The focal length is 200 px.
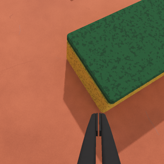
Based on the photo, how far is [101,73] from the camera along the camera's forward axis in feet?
0.459

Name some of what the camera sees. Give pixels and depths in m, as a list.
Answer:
- sponge (129,50): 0.148 m

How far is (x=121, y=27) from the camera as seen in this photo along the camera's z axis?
155mm

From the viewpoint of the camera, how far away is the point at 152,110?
0.174 meters

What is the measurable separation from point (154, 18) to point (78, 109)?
100 mm

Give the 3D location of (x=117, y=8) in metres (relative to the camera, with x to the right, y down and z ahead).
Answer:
(0.039, -0.080, 0.210)

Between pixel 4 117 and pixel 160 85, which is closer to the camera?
pixel 4 117

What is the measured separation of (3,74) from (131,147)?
12.5 cm

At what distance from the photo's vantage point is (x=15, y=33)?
0.618 feet

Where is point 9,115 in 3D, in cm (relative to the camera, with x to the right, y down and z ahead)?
(-5.9, 2.7, 16.2)

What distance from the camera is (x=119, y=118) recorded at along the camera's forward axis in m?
0.169

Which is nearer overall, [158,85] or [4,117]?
[4,117]

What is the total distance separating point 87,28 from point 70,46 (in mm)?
19

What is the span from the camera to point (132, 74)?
0.465ft

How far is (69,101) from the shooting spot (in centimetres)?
17.0

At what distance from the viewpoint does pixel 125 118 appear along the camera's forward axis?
16.9cm
